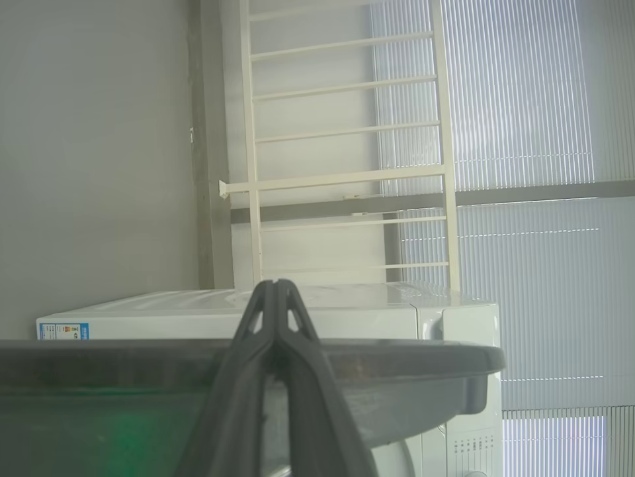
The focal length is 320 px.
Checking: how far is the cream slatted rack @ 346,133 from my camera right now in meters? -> 1.46
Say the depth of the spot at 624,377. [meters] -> 1.41
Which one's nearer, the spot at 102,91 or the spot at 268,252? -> spot at 102,91
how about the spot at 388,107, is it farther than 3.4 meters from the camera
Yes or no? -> no
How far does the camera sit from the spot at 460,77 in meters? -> 1.46
